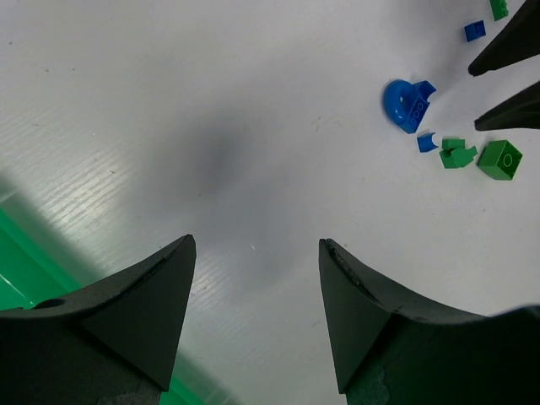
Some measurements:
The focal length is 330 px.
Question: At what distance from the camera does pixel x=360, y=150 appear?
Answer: 30.5 centimeters.

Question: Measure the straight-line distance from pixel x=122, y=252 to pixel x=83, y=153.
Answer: 7.5 centimeters.

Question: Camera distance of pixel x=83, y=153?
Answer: 22.8 centimeters.

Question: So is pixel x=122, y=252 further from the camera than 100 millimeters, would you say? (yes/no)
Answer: Yes.

